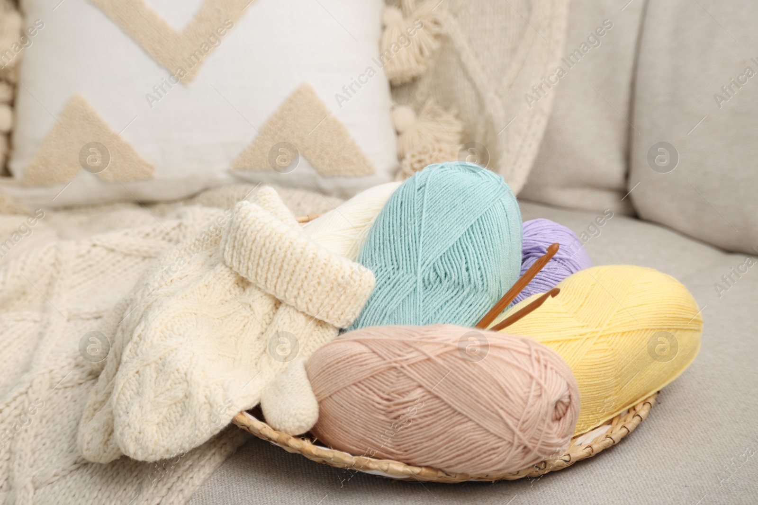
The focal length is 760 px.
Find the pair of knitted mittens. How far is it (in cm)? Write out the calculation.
Location: (221, 334)
Edges: (83, 453), (387, 189)
Apparent size = sqrt((387 - 83)^2 + (453 - 189)^2) = 403 px
True size ≈ 24.1 cm
Depth = focal length * true size / apparent size = 760 * 24.1 / 403 = 45.4 cm
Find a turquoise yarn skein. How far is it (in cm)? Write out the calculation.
Location: (443, 248)
Edges: (356, 329), (502, 177)
Apparent size = sqrt((502 - 356)^2 + (329 - 177)^2) = 211 px
True size ≈ 13.2 cm
Depth = focal length * true size / apparent size = 760 * 13.2 / 211 = 47.5 cm
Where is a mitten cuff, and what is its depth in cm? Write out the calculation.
Location: (295, 266)
Edges: (228, 226), (362, 306)
Apparent size = sqrt((362 - 228)^2 + (306 - 226)^2) = 156 px
True size ≈ 9.4 cm
Depth = focal length * true size / apparent size = 760 * 9.4 / 156 = 45.8 cm
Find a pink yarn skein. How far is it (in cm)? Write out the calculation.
Location: (444, 397)
Edges: (312, 385), (578, 410)
Apparent size = sqrt((578 - 312)^2 + (410 - 385)^2) = 267 px
True size ≈ 13.9 cm
Depth = focal length * true size / apparent size = 760 * 13.9 / 267 = 39.6 cm
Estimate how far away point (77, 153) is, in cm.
63.9
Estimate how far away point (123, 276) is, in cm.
57.0
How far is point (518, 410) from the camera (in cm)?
38.2
